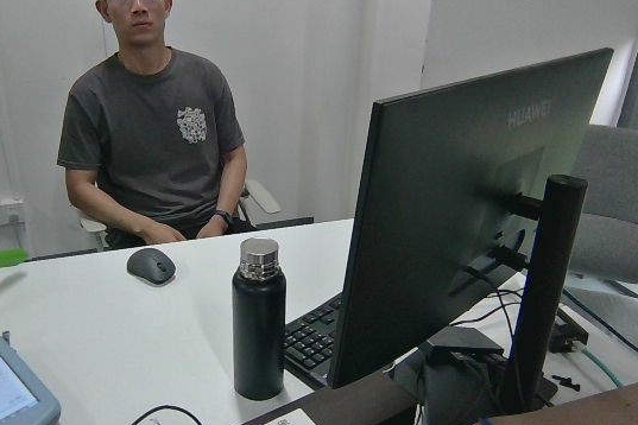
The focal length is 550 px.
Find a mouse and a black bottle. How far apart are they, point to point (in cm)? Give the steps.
Mouse: at (147, 264), depth: about 103.2 cm
Black bottle: at (259, 285), depth: about 67.9 cm
Gap across the image: about 21.0 cm
Depth gap = 103.2 - 67.9 = 35.3 cm
Distance = sqrt(gap across the image^2 + depth gap^2) = sqrt(21.0^2 + 35.3^2) = 41.1 cm
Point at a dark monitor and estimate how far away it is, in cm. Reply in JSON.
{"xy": [462, 148], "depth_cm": 53.7}
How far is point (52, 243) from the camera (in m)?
2.357
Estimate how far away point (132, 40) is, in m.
1.345
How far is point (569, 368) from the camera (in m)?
0.816
